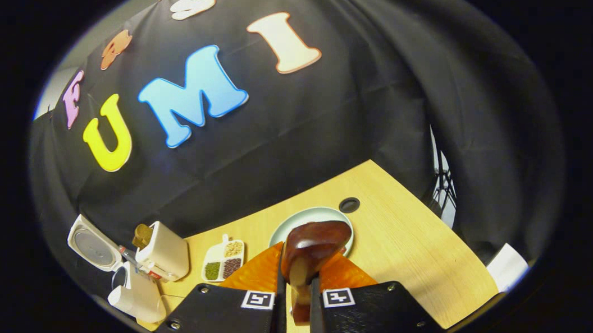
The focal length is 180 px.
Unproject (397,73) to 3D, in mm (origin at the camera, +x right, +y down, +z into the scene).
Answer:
(344, -362, 465)

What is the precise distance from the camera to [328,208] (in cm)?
40.7

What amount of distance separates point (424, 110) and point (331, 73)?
35.3cm

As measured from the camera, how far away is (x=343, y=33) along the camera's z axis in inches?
18.16

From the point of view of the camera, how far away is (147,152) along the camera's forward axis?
50.2 centimetres

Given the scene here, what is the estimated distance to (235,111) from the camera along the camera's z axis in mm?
537

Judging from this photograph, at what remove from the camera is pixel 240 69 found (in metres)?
0.484

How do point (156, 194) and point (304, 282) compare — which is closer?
point (304, 282)

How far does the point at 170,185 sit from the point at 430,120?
96.7cm

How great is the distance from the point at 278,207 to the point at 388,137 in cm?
49.2

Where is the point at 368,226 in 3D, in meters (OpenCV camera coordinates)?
(0.157, 0.148, 0.351)

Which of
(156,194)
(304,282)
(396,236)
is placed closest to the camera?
(304,282)

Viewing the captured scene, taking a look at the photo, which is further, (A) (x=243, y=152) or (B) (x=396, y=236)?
(A) (x=243, y=152)

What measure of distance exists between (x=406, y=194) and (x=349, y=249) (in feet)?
0.651

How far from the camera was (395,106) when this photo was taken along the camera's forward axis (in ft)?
1.786

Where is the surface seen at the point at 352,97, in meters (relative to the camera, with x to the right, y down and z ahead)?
(0.197, -0.273, 0.567)

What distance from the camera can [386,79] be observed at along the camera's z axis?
51.1 centimetres

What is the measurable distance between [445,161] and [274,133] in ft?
2.209

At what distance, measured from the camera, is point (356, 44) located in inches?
18.68

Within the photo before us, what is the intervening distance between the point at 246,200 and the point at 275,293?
2.048 feet

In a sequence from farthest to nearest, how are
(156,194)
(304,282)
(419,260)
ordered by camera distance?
1. (156,194)
2. (419,260)
3. (304,282)

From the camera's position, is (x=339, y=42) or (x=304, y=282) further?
(x=339, y=42)

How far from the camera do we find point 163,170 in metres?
0.544
